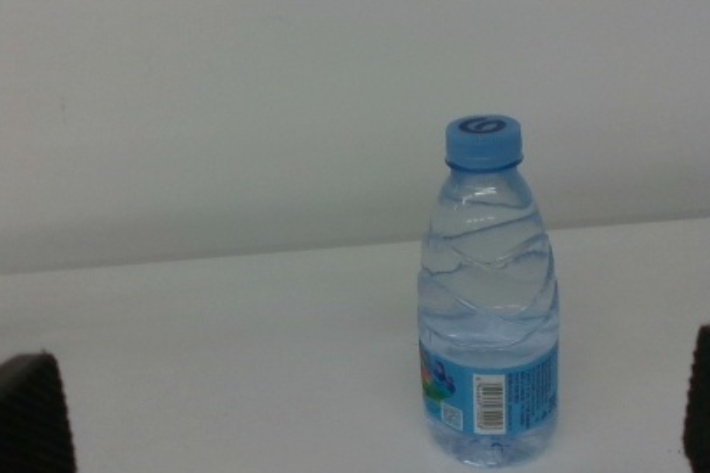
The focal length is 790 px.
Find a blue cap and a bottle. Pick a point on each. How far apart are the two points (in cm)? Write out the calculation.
Blue cap: pixel (481, 135), depth ≈ 31.2 cm
Bottle: pixel (488, 312), depth ≈ 33.2 cm
Offset in the image plane ≈ 7.3 cm
Depth offset = 33.2 − 31.2 = 2.0 cm
Total distance = √(offset in the image plane² + depth offset²) = √(7.3² + 2.0²) = 7.6 cm
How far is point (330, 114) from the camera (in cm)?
61.9
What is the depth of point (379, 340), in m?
0.48
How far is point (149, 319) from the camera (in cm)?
53.0
